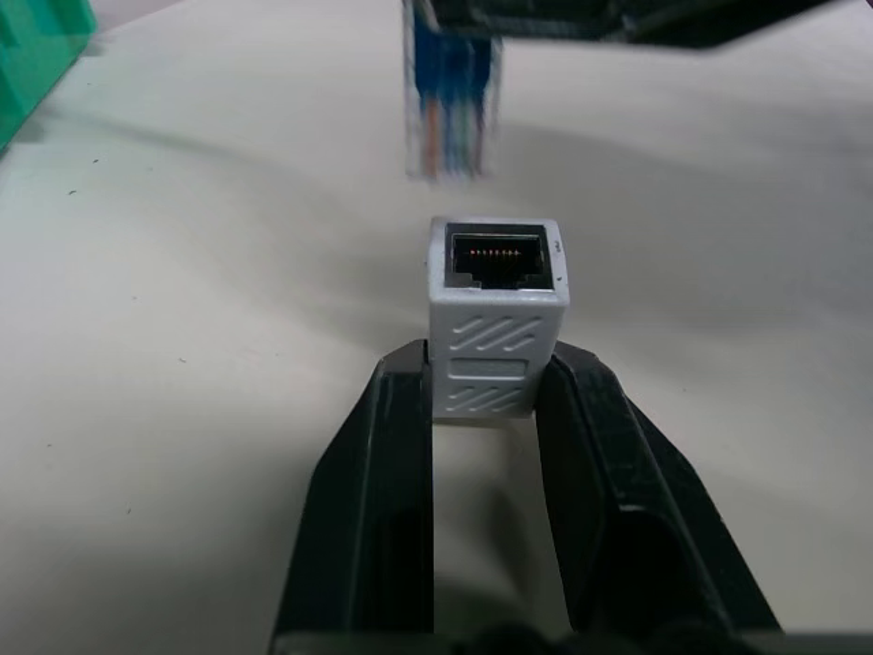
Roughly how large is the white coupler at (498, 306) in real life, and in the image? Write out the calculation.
Physical size: about 3.6 cm
Edges: (497, 220), (500, 417)
Size in the image = sqrt((500 - 497)^2 + (417 - 220)^2) = 197 px
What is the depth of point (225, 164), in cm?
17.1
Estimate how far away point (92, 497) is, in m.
0.094
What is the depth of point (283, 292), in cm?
13.0
